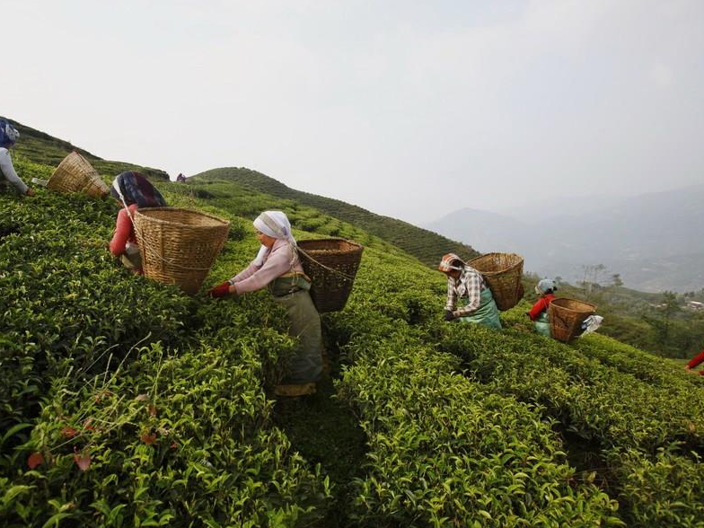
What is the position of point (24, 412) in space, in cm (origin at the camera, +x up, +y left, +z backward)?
(-75, 165, -182)

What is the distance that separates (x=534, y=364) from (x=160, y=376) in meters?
3.50

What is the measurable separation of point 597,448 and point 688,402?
3.88 feet

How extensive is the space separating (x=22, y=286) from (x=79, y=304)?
381mm

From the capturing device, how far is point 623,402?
3.53 m

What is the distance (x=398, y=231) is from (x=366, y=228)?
9.77 ft

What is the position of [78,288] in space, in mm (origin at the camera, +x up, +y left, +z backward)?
(-185, 2037, -2718)

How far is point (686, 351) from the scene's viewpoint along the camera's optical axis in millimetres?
25981

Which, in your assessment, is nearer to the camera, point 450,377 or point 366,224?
point 450,377

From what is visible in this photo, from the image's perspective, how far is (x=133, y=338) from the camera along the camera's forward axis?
2.73 metres

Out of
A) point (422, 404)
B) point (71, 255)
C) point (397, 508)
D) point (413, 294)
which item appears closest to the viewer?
point (397, 508)

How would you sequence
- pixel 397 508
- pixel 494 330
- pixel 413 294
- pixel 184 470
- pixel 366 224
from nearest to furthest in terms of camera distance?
pixel 184 470 → pixel 397 508 → pixel 494 330 → pixel 413 294 → pixel 366 224

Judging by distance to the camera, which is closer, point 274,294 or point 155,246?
point 155,246

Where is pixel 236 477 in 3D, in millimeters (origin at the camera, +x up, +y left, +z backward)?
(-1023, 556, -1787)

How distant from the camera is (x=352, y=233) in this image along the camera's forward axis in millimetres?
18291

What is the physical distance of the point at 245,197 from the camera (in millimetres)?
20288

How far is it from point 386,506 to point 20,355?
218cm

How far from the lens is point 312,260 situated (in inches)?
153

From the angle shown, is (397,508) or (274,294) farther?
(274,294)

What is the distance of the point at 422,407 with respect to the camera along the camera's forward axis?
281 centimetres

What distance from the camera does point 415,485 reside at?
85.2 inches

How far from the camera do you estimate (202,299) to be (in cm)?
369

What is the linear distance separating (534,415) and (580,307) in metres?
3.92
